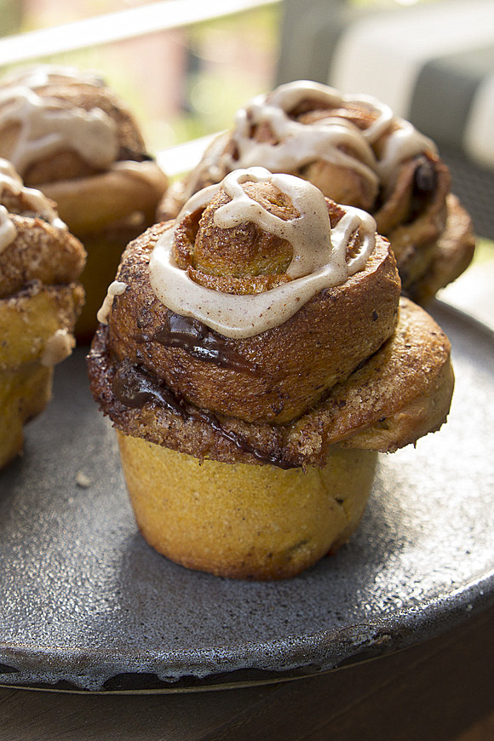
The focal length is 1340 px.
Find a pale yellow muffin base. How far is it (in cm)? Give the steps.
Pixel: (245, 508)
Edges: (133, 502), (363, 513)
Size in the image = √((363 − 133)² + (513 − 502)²) = 230 px
True size ≈ 5.4 cm
Distance from the camera = focal length × true size ÷ size in the image = 1340 × 5.4 ÷ 230 = 31.5 cm
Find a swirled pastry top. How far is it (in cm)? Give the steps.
Pixel: (349, 173)
Edges: (237, 119), (472, 232)
Size in the image = √((472 − 237)² + (232 − 119)²) = 261 px
True size ≈ 7.2 cm
Distance from the camera = focal length × true size ÷ size in the image = 1340 × 7.2 ÷ 261 = 37.0 cm
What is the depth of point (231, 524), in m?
0.31
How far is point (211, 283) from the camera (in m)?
0.29
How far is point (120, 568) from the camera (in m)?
0.32
